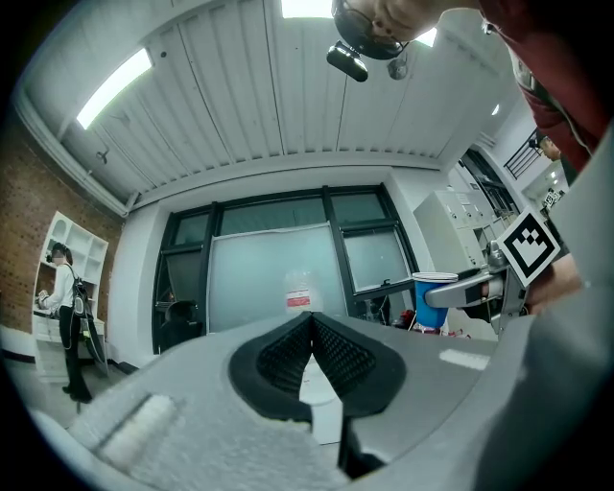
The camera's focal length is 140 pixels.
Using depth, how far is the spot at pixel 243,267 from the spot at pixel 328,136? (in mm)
It's about 1909 mm.
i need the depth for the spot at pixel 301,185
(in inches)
About 75.7 in from the camera.
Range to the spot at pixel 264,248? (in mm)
Estimated at 1702 mm.
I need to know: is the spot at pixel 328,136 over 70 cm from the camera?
yes
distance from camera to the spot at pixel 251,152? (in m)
Roughly 1.604 m.
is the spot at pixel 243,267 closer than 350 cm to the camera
yes
